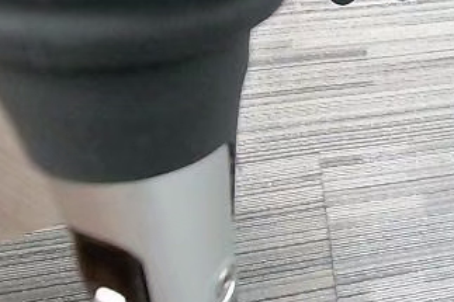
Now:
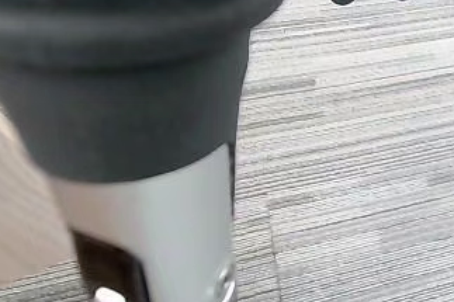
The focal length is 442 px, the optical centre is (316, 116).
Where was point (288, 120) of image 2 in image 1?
[339, 87]
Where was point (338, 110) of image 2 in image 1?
[388, 80]
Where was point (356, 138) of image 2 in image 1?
[404, 107]
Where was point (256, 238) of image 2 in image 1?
[309, 192]
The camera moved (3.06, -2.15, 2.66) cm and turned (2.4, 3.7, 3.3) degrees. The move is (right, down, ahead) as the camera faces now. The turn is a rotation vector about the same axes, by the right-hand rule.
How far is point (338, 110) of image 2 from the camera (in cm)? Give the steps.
Match in image 1: (388, 80)
Lens distortion: small
With the camera's turn undone = (388, 80) rotated by (-2.4, -3.7, -3.3) degrees = (357, 96)
Shift in x = 357 − 338 = 19 px
Pixels from centre = 357 − 316 = 41 px
Depth = (focal length × move right − pixels from centre × move ahead) / shift = (442 × 3.06 − 41 × 2.66) / 19 = (1352.52 − 109.06) / 19 = 1243.46 / 19 = 65.4 cm
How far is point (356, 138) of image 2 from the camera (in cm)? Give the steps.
Match in image 1: (404, 107)
Lens distortion: small
With the camera's turn undone = (404, 107) rotated by (-2.4, -3.7, -3.3) degrees = (375, 121)
Shift in x = 375 − 356 = 19 px
Pixels from centre = 375 − 316 = 59 px
Depth = (focal length × move right − pixels from centre × move ahead) / shift = (442 × 3.06 − 59 × 2.66) / 19 = (1352.52 − 156.94) / 19 = 1195.58 / 19 = 62.9 cm
